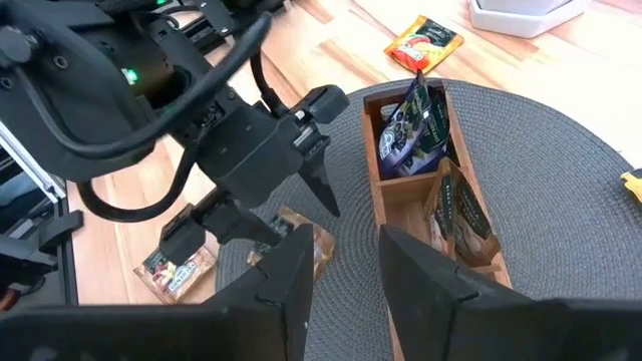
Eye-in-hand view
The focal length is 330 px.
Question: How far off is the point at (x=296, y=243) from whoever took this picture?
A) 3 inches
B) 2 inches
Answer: A

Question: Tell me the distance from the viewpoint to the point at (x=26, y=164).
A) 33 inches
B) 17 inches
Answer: B

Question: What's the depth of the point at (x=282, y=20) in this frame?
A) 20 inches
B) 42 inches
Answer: A

